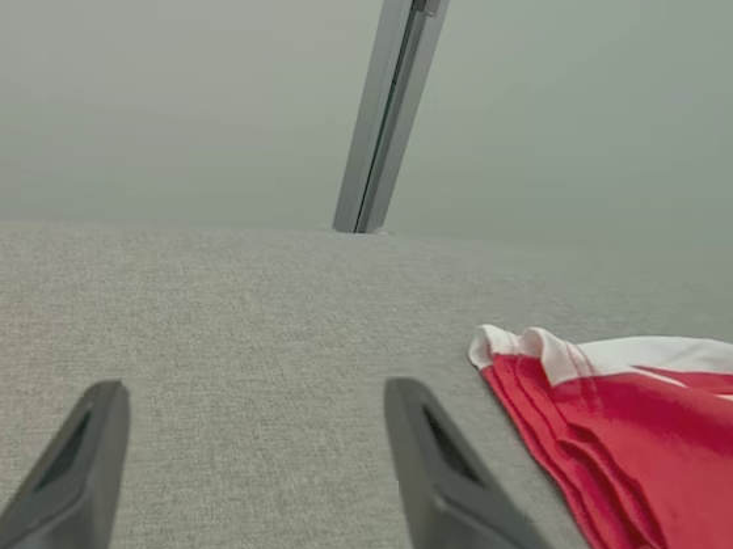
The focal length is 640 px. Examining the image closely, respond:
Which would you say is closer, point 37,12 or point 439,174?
point 37,12

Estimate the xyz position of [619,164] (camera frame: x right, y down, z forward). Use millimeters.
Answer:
(298, -128, 840)

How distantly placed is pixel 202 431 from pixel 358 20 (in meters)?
0.529

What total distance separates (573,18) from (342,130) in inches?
10.29

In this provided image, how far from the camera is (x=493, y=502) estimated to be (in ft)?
0.259

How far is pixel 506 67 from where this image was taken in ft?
2.416

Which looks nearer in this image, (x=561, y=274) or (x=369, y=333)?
(x=369, y=333)

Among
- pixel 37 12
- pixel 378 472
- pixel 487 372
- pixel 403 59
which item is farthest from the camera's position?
pixel 403 59

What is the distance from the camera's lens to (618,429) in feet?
0.840

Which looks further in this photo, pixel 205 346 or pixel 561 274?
pixel 561 274

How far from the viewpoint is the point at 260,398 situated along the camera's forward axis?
0.798 feet

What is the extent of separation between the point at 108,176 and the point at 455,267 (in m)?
0.402

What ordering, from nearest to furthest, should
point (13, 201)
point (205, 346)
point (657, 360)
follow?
point (205, 346), point (657, 360), point (13, 201)

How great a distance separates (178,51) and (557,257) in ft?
1.280

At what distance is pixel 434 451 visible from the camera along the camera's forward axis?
0.088m

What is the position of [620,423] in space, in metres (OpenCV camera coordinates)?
(0.097, 0.058, 0.260)

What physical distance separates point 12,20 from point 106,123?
0.117m

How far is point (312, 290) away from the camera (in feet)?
1.105

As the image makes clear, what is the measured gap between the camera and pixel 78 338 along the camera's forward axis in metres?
0.254

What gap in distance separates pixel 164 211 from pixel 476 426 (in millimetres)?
509

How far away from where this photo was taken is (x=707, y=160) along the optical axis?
875mm

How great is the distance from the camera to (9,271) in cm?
29.6

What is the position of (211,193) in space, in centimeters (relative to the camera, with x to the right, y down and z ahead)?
(-16.5, -8.7, 68.8)
